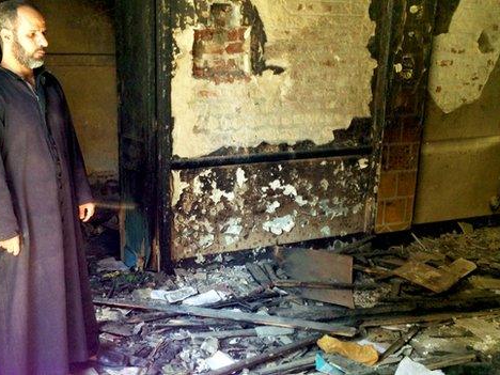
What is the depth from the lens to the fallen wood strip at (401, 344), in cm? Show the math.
Edge pixels: (379, 362), (419, 325)
Physical size parallel to the image plane ≈ 35.4 cm
Size in pixels = sqrt((419 - 379)^2 + (362 - 325)^2) = 54 px
Focal length ≈ 520 px
Distance = focal length * physical size / size in pixels = 520 * 35.4 / 54 = 340.9 cm
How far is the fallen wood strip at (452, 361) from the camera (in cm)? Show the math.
Edge pixels: (423, 364), (476, 357)
Physical size parallel to the image plane ≈ 31.9 cm
Size in pixels = sqrt((476 - 423)^2 + (364 - 357)^2) = 53 px
Distance = focal length * physical size / size in pixels = 520 * 31.9 / 53 = 313.0 cm
